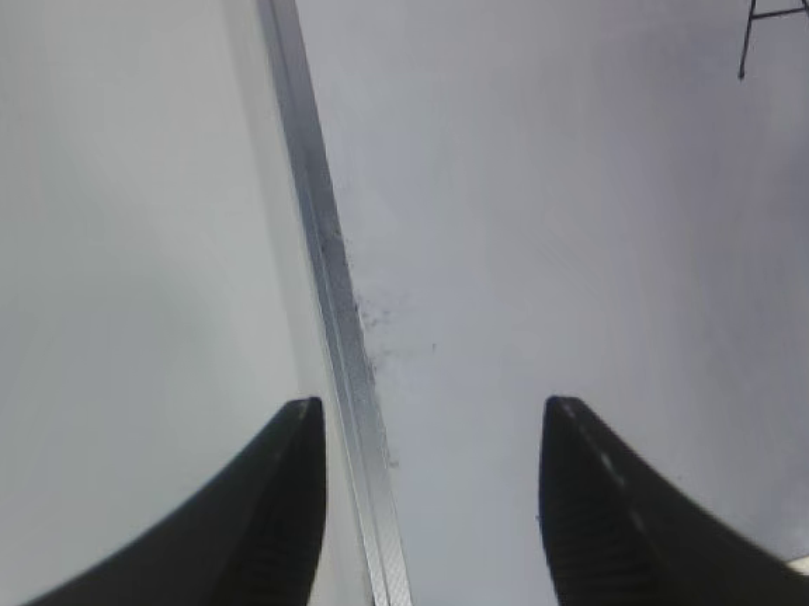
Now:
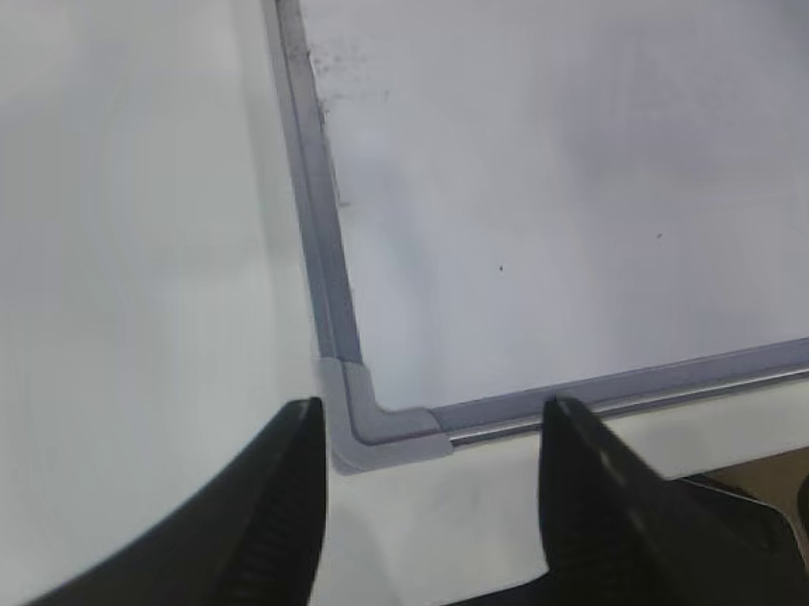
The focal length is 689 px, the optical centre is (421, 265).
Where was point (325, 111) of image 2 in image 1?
[374, 368]
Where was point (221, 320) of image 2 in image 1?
hidden
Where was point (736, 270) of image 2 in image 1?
[735, 508]
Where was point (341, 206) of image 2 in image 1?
[391, 466]
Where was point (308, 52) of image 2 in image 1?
[356, 306]
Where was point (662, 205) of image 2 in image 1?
[678, 450]
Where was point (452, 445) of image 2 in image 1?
out of view
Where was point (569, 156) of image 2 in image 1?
[599, 404]
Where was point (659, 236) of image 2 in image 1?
[673, 479]
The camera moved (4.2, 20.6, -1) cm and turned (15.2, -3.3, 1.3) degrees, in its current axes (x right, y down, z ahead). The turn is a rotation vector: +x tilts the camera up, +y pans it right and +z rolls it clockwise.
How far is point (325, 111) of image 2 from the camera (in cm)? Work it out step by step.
Same point in image 1: (374, 368)
Lens distortion: small
Without the rotation = (374, 368) rotated by (-15.2, 3.3, -1.3) degrees = (417, 568)
Shift in y = 568 - 111 = 457 px
Pixels from centre = 568 - 265 = 303 px
Depth = (focal length · move down - pixels from centre · move ahead) / shift = (689 · 20.6 - 303 · (-1)) / 457 = (14193.4 - (-303)) / 457 = 14496.4 / 457 = 31.7 cm
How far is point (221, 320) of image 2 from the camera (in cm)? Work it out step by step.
Same point in image 1: hidden, so can't triangulate
Estimated depth ≈ 29.3 cm
